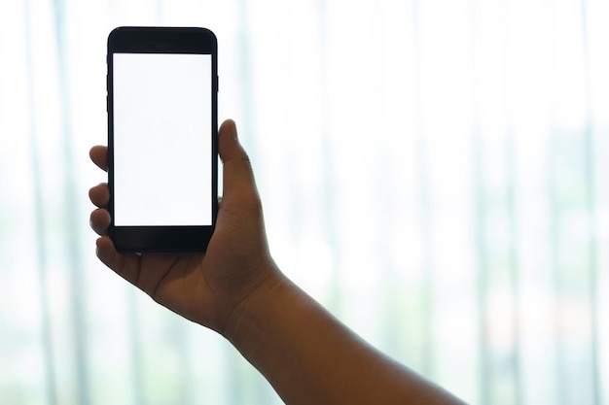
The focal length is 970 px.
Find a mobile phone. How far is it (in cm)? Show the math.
Pixel: (161, 138)
Edges: (161, 27), (161, 251)
Size in pixels = 251 - 27 = 224 px
True size ~ 14.2 cm
Distance = focal length * true size / size in pixels = 970 * 14.2 / 224 = 61.5 cm
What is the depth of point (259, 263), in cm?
58.6
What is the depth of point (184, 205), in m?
0.61
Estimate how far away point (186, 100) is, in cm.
62.3
